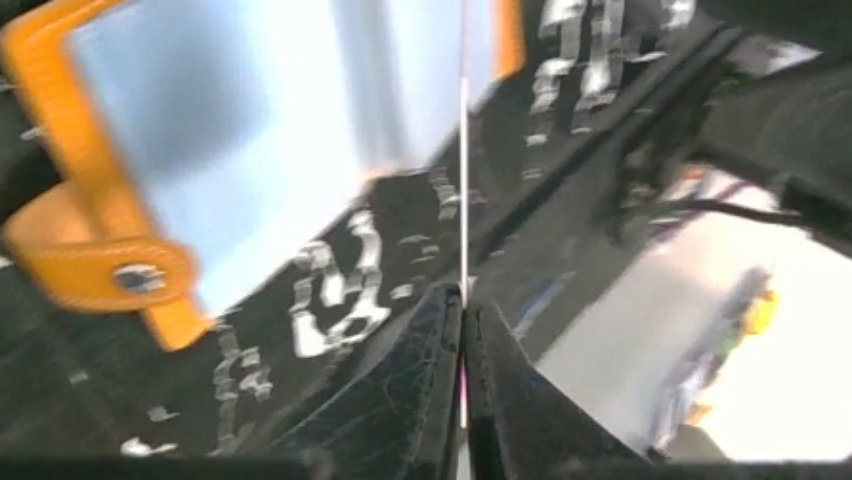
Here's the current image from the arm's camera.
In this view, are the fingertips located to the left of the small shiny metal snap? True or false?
False
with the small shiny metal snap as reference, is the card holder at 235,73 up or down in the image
Up
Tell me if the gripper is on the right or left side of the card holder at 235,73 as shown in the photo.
Right
